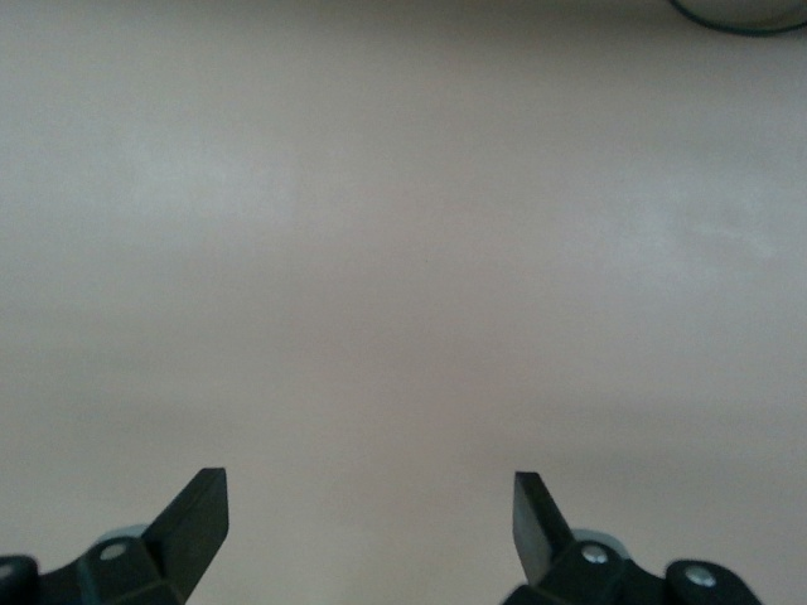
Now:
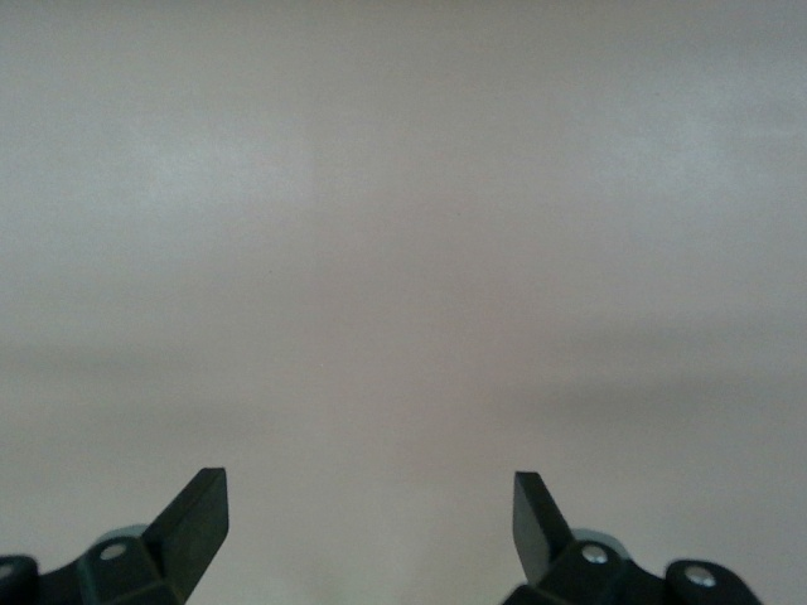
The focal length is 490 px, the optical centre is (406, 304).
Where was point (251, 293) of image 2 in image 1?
[216, 306]
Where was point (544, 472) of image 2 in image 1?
[474, 523]
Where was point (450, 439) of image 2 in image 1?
[388, 477]
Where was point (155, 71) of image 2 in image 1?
[161, 84]
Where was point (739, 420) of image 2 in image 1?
[666, 496]
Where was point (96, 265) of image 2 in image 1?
[67, 256]
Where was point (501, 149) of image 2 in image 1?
[474, 207]
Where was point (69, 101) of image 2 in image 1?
[73, 98]
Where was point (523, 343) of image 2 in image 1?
[471, 393]
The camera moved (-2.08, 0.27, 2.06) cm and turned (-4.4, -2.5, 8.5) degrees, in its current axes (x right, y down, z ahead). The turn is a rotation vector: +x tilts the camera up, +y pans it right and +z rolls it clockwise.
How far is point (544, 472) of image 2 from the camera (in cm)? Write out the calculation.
In image 1: (474, 523)
Lens distortion: small
Without the rotation = (474, 523) rotated by (4.4, 2.5, -8.5) degrees = (522, 467)
Shift in x = 522 - 544 = -22 px
Pixels from centre = 522 - 406 = 116 px
Depth = (focal length × move right - pixels from centre × move ahead) / shift = (490 × (-2.08) - 116 × 2.06) / (-22) = (-1019.2 - 238.96) / (-22) = -1258.16 / (-22) = 57.2 cm
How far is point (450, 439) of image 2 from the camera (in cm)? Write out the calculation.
In image 1: (388, 477)
Lens distortion: small
Without the rotation = (388, 477) rotated by (4.4, 2.5, -8.5) degrees = (432, 435)
Shift in x = 432 - 450 = -18 px
Pixels from centre = 432 - 406 = 26 px
Depth = (focal length × move right - pixels from centre × move ahead) / shift = (490 × (-2.08) - 26 × 2.06) / (-18) = (-1019.2 - 53.56) / (-18) = -1072.76 / (-18) = 59.6 cm
